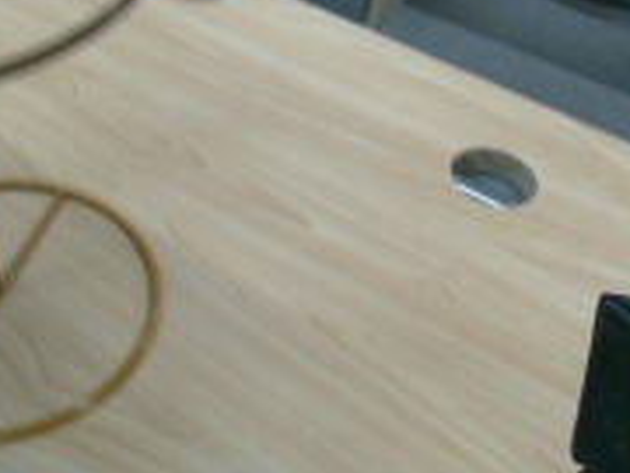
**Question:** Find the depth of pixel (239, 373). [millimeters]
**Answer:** About 342 mm

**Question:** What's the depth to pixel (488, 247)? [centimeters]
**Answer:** About 42.3 cm

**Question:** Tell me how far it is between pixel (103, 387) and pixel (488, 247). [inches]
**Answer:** About 8.6 in

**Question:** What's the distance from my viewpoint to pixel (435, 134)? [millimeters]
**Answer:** About 485 mm

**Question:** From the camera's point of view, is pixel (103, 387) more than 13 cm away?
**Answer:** Yep

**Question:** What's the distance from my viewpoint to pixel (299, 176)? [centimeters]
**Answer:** About 43.9 cm

